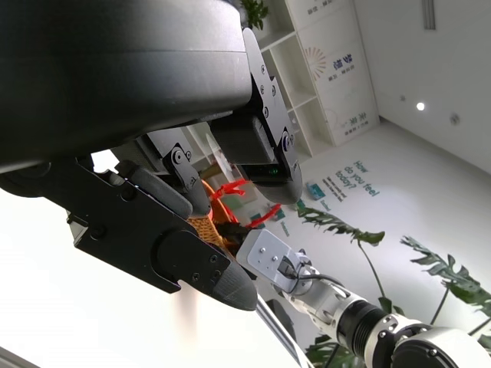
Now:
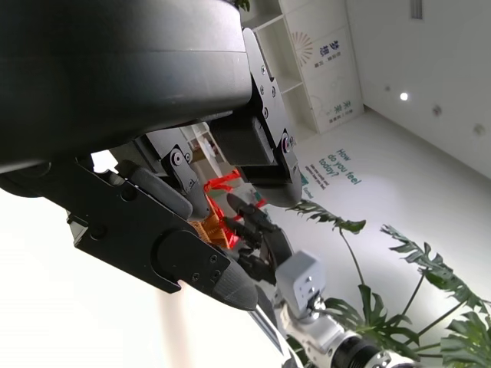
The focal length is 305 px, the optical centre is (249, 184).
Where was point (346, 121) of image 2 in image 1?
[362, 133]
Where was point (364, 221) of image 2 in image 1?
[382, 233]
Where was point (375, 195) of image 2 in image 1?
[394, 207]
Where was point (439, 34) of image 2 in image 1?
[454, 43]
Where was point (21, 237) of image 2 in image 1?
[50, 232]
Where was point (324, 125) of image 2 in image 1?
[339, 137]
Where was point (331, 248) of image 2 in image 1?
[350, 262]
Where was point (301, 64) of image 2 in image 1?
[315, 78]
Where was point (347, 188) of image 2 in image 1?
[365, 199]
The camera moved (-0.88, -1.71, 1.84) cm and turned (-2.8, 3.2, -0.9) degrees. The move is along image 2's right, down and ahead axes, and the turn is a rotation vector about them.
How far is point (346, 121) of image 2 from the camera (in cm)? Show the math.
Same point in image 1: (362, 133)
Lens distortion: small
Corrected for the turn = (362, 133) rotated by (2.8, -3.2, 0.9) degrees = (345, 120)
Shift in x = 345 - 346 = -1 px, too small to triangulate
Estimated depth: about 418.3 cm
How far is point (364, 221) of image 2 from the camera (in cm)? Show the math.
Same point in image 1: (382, 233)
Lens distortion: small
Corrected for the turn = (382, 233) rotated by (2.8, -3.2, 0.9) degrees = (361, 219)
Shift in x = 361 - 364 = -3 px, too small to triangulate
Estimated depth: about 210.2 cm
